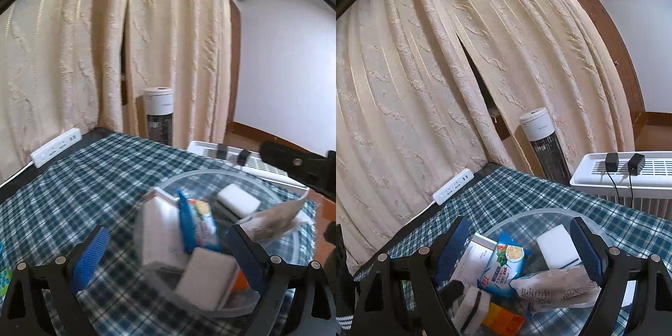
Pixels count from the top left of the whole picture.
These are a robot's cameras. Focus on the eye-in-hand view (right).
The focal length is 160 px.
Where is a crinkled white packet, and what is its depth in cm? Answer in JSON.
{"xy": [556, 287], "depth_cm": 11.7}
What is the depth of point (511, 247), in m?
0.216
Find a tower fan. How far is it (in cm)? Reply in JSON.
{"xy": [543, 145], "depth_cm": 63.1}
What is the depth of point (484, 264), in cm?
20.4
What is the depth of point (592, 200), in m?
0.254
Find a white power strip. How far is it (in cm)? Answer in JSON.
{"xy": [453, 188], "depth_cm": 58.5}
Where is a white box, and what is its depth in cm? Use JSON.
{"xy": [471, 258], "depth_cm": 20.5}
